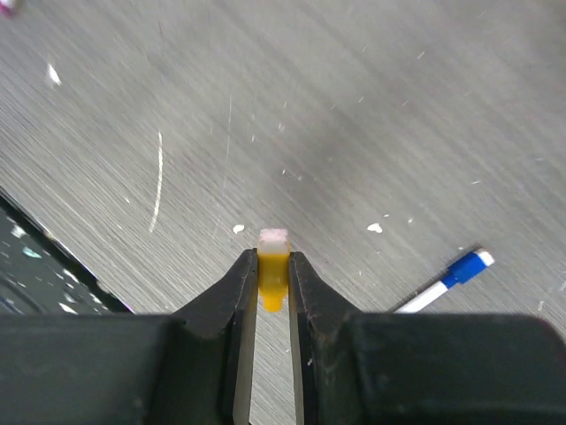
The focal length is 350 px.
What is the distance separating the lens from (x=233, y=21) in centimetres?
25.7

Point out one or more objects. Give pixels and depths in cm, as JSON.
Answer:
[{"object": "short yellow plastic cap", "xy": [272, 282], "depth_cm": 13.9}]

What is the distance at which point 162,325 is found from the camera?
0.035 metres

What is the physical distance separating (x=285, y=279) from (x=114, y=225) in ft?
0.651

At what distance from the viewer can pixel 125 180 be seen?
0.908 ft

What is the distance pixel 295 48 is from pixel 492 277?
23.0 cm

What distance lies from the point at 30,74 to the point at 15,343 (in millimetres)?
319

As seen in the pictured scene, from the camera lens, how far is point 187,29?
0.259 m

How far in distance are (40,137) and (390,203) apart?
28.3cm

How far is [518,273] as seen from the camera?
0.266 m

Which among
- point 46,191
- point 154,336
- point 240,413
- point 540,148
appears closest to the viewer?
point 154,336

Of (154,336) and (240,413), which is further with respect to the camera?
(240,413)

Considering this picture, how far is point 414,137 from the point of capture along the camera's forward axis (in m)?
0.258

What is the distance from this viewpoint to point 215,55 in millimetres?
260

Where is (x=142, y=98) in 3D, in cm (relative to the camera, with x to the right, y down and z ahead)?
(-10.5, -9.1, 26.8)

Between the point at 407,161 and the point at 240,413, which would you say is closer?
the point at 240,413

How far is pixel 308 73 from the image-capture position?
25.8 cm

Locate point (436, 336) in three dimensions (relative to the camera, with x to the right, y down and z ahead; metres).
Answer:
(0.015, 0.011, 0.033)
